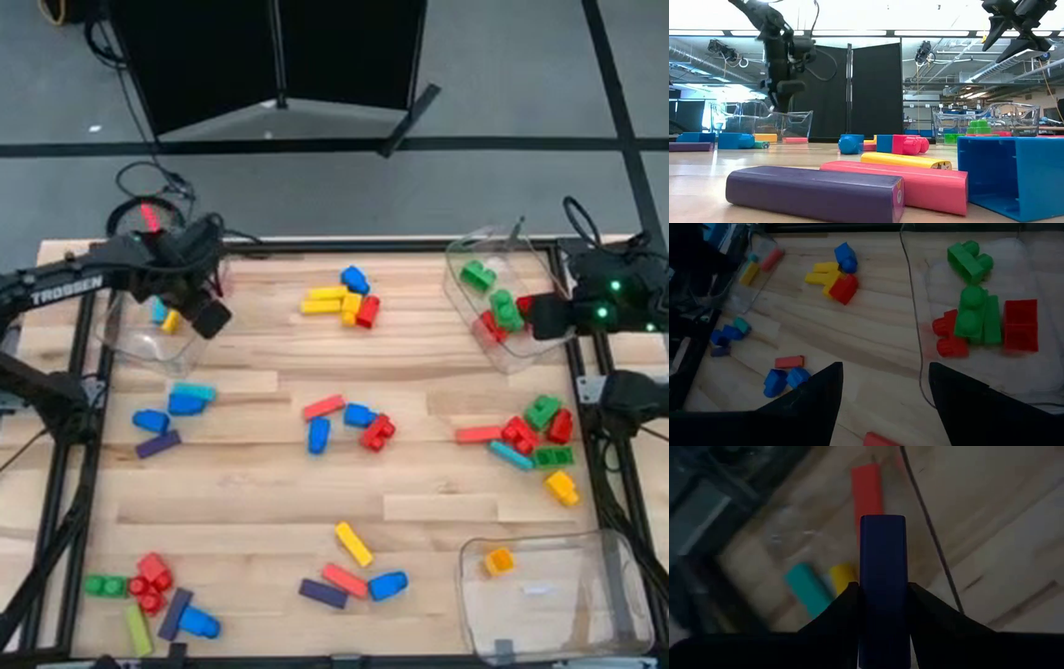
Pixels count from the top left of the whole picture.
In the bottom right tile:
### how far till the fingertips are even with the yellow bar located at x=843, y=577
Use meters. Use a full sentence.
The forward distance from the fingertips along the gripper's pointing direction to the yellow bar located at x=843, y=577 is 0.069 m.

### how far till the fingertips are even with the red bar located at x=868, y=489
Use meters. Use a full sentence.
The forward distance from the fingertips along the gripper's pointing direction to the red bar located at x=868, y=489 is 0.091 m.

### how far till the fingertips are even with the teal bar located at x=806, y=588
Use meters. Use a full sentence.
The forward distance from the fingertips along the gripper's pointing direction to the teal bar located at x=806, y=588 is 0.081 m.

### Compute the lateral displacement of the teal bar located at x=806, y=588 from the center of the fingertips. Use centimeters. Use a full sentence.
The side-to-side move that centers the gripper on the teal bar located at x=806, y=588 is 7.2 cm to the left.

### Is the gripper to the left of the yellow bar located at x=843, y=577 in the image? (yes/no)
No.

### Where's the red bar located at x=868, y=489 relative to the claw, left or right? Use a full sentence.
Relative to my fingers, the red bar located at x=868, y=489 is on my left.

